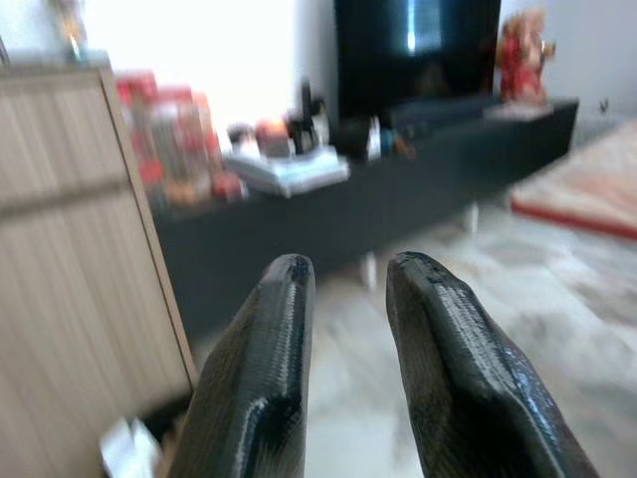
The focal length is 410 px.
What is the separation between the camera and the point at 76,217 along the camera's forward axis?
631 millimetres

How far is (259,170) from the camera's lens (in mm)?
1056

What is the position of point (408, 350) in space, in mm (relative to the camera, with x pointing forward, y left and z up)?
(83, -18, -24)

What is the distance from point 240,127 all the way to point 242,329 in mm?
1335

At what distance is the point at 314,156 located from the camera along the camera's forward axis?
3.603 feet

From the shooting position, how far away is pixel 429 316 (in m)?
0.070

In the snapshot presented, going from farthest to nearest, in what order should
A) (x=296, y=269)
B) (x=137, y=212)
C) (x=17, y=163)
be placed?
(x=137, y=212), (x=17, y=163), (x=296, y=269)

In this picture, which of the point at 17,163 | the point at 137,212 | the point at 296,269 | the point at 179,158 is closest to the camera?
the point at 296,269

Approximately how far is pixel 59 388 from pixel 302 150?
755 mm

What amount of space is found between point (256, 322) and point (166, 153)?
971mm

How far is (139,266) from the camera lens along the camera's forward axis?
721 mm

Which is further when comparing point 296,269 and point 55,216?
point 55,216

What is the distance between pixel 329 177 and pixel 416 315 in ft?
3.351

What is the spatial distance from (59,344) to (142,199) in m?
0.281

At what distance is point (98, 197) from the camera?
2.110 feet

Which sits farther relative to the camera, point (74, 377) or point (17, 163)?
point (74, 377)

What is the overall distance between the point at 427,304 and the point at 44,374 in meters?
0.804

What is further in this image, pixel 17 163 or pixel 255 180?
pixel 255 180

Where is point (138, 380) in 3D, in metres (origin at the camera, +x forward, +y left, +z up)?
(0.789, 0.363, -0.295)

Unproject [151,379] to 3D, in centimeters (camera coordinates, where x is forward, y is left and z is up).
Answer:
(80.6, 34.4, -29.9)

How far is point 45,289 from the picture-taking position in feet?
2.079

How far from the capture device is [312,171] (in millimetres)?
1046

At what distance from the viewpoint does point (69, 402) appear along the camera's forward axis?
712 mm
